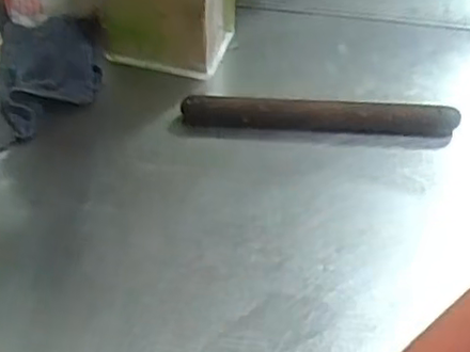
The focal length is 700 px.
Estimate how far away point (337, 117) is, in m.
0.76
